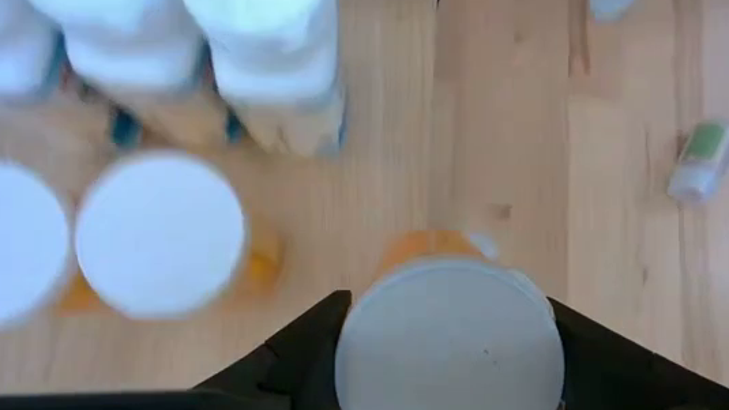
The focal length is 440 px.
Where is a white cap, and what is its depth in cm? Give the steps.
Pixel: (21, 267)
Opposite edges: (21, 166), (21, 320)
Apparent size = 320 − 166 = 154 px
Real size ≈ 4.2 cm
Distance from the camera = focal length × real size ÷ apparent size = 440 × 4.2 ÷ 154 = 12.0 cm
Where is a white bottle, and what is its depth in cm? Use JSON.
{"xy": [270, 29], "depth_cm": 12.8}
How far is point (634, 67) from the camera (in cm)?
37.3
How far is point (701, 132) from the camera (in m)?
0.343
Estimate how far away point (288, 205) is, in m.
0.187
